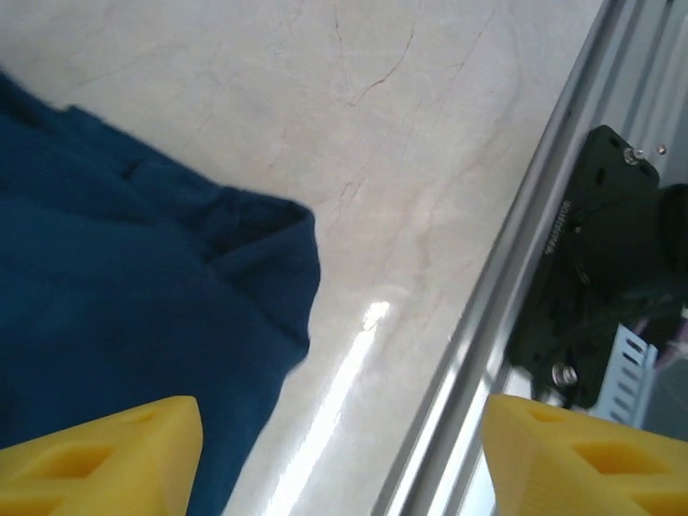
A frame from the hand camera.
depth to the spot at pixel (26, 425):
0.158 m
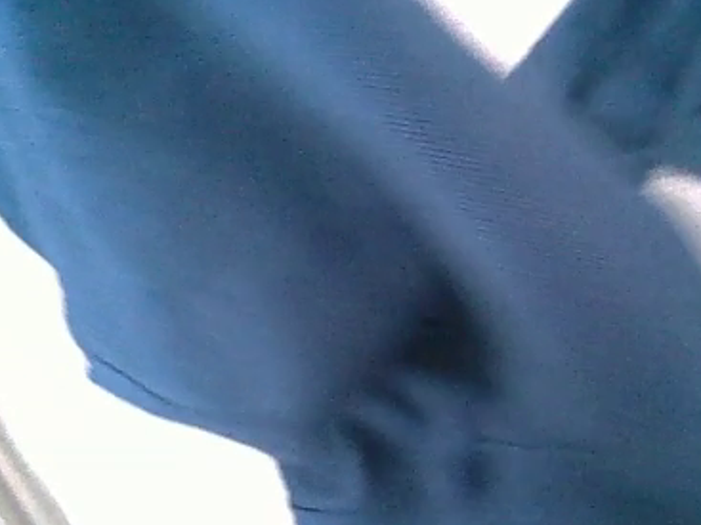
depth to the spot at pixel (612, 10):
0.303 m
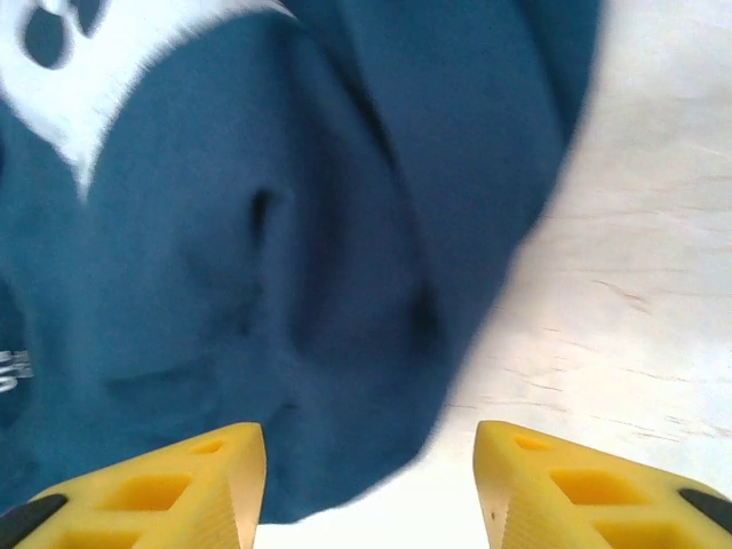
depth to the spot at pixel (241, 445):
0.079 m
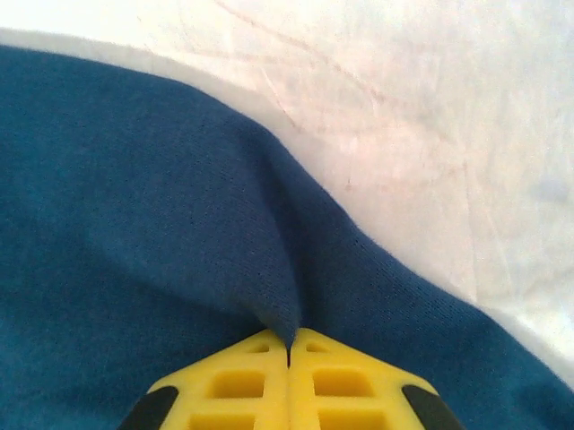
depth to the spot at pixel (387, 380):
0.065 m
